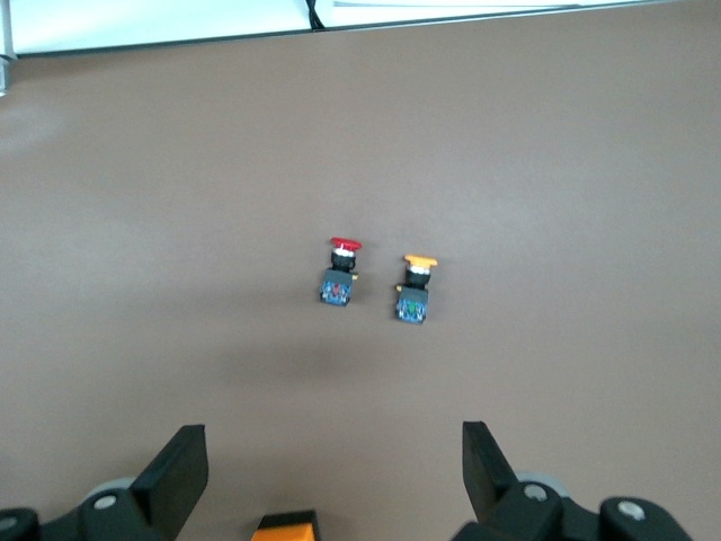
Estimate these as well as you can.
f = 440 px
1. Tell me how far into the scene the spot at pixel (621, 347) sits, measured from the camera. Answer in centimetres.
51.3 centimetres
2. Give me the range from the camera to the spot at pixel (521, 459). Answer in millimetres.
530 millimetres
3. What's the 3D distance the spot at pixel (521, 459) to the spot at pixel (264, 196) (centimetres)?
45.2 centimetres
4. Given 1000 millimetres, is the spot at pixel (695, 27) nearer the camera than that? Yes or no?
yes
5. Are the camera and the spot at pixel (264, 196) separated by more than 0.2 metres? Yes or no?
yes
